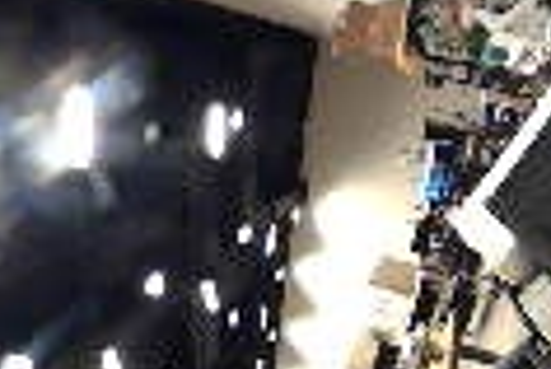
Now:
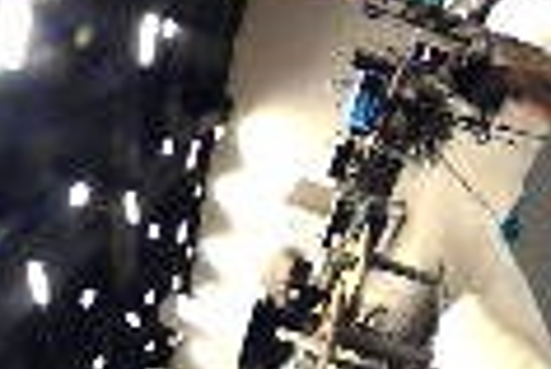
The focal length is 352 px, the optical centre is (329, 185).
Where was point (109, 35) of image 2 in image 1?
[178, 127]
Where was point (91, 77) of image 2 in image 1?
[162, 169]
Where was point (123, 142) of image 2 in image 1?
[199, 230]
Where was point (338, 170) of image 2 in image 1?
[421, 245]
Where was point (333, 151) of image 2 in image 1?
[414, 227]
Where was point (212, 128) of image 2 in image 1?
[289, 212]
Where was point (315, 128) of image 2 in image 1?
[393, 205]
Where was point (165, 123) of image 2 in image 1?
[242, 209]
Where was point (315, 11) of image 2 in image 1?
[379, 86]
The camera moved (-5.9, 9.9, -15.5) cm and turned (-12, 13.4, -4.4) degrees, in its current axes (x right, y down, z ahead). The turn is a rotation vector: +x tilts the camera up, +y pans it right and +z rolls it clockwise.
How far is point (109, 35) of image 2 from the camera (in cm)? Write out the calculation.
Same point in image 1: (178, 127)
Lens distortion: too large to triangulate
Depth ≈ 315.0 cm
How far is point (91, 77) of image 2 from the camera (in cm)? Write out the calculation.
Same point in image 1: (162, 169)
Lens distortion: too large to triangulate
Depth ≈ 313.1 cm
